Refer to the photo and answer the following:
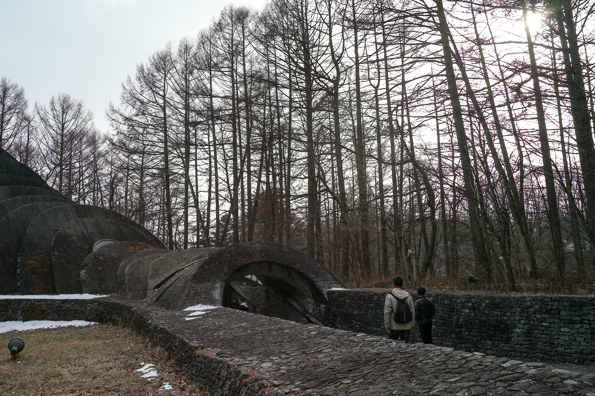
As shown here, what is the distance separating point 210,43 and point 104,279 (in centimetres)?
1220

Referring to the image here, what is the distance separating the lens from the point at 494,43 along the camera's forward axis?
12.2 m

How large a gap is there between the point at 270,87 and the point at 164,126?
7.04 metres

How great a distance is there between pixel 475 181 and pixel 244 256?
23.8 feet

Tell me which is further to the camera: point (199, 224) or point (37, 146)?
point (37, 146)

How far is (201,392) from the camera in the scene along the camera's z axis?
749cm

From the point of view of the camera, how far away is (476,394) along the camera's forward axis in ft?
14.7

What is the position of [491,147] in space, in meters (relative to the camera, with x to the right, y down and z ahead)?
(5.01, -1.36, 13.41)

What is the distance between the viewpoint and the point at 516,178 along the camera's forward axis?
15098 mm

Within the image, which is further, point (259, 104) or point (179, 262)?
point (259, 104)

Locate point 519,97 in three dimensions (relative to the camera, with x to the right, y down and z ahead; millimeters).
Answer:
(5053, -2319, 11744)

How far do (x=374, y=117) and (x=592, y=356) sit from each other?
9.71 m

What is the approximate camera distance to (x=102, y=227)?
24237 millimetres

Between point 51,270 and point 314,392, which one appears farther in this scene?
point 51,270

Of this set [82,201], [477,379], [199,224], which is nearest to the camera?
[477,379]

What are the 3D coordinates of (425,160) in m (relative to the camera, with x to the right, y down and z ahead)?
(4.23, -1.31, 17.19)

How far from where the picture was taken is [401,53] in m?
14.9

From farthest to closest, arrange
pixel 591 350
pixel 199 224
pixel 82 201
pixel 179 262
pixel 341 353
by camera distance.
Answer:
pixel 82 201, pixel 199 224, pixel 179 262, pixel 591 350, pixel 341 353

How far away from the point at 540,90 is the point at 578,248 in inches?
184

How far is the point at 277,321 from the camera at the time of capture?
9.91m

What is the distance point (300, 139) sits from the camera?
2016 centimetres

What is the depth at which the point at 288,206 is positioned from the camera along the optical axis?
2220 cm

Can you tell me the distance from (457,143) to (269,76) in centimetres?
1066
